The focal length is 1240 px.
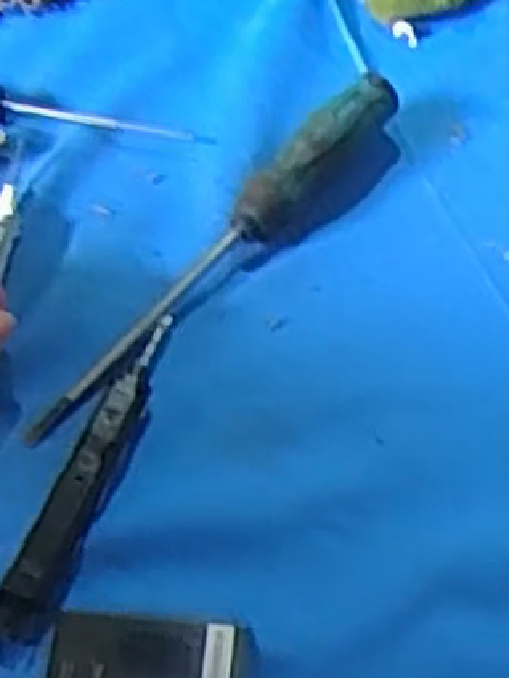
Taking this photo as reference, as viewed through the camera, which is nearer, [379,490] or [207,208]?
[379,490]

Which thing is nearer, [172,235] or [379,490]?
[379,490]

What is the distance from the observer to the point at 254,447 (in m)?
0.555

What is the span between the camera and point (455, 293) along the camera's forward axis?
60.4 centimetres

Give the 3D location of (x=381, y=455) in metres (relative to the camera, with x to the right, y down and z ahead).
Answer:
(0.057, 0.052, 0.554)

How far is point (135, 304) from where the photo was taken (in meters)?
0.591

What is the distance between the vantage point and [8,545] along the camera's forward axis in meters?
0.533

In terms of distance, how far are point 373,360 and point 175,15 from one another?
240 millimetres

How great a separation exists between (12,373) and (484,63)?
30.0 cm

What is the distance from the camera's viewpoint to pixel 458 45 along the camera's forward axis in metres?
0.684

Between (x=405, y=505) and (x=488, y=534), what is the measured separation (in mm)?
39

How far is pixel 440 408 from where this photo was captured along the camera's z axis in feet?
1.857

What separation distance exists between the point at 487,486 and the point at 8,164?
0.937 ft

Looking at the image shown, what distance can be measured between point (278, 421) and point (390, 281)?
0.315ft

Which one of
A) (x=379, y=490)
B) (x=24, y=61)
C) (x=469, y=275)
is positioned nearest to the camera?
(x=379, y=490)

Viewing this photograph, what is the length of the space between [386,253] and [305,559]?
0.560ft

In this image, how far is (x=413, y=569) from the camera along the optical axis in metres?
0.518

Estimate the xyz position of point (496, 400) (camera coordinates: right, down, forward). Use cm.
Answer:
(11.1, 2.8, 56.5)

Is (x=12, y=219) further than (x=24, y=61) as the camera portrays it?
No

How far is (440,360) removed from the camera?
0.581 m

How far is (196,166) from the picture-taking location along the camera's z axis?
64.6 cm

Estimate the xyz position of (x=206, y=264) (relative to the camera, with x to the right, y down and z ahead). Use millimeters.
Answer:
(-23, -35, 606)

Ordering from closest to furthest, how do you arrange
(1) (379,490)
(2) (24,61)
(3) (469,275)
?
1. (1) (379,490)
2. (3) (469,275)
3. (2) (24,61)
